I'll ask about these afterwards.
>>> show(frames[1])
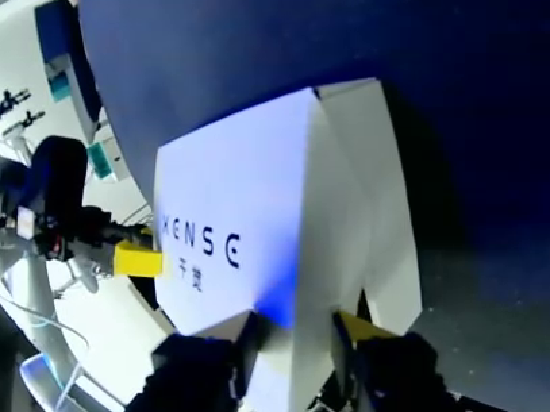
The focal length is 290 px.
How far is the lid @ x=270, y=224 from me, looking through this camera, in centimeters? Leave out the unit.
10.5
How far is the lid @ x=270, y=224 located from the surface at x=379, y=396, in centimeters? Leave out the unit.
6.9
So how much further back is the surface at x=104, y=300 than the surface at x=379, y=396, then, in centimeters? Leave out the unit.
255.1
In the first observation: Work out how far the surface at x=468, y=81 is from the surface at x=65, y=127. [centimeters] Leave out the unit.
319.9
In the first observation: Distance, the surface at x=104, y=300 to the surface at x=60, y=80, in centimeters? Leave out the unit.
228.2
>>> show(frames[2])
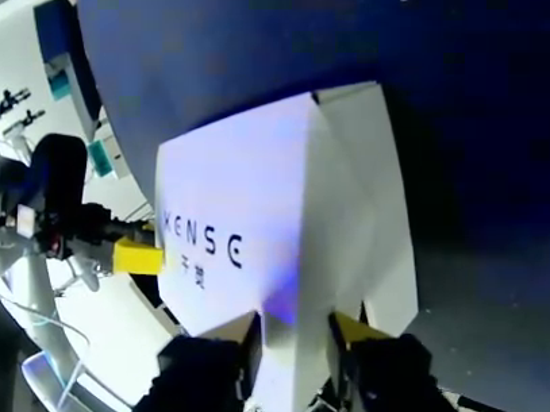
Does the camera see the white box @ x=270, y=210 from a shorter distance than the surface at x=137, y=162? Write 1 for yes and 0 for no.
1
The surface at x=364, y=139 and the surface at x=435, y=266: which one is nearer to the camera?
surface at x=364, y=139
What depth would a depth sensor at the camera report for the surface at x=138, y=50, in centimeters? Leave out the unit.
27.3
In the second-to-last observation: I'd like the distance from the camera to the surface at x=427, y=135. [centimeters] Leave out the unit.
10.2
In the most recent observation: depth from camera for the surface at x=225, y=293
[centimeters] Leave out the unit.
14.1
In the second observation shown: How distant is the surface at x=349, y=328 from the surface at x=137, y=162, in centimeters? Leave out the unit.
59.4
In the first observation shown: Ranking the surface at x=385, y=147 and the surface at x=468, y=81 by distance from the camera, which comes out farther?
surface at x=385, y=147
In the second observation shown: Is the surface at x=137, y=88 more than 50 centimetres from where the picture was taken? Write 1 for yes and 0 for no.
0
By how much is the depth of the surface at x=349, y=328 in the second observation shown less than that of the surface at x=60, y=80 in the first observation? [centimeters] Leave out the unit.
134.7
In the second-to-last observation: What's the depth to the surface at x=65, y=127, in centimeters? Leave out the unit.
224.2
